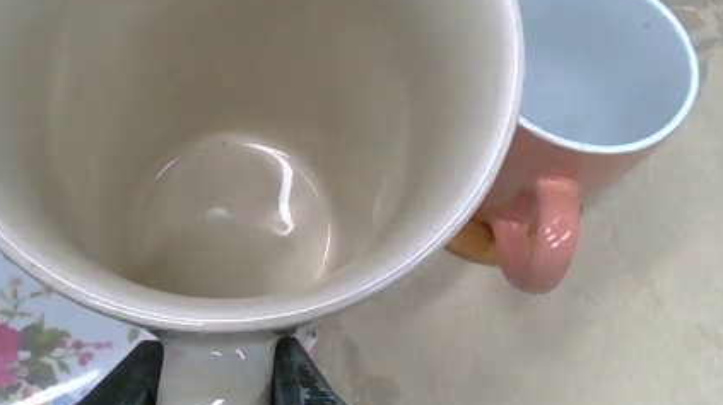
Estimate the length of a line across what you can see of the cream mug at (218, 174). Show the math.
Real size ≈ 8.2 cm
Endpoints: (32, 273), (516, 19)
Size in the image = √((516 - 32)² + (273 - 19)²) = 547 px
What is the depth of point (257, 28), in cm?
16.0
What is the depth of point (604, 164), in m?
0.258
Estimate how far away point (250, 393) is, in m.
0.115
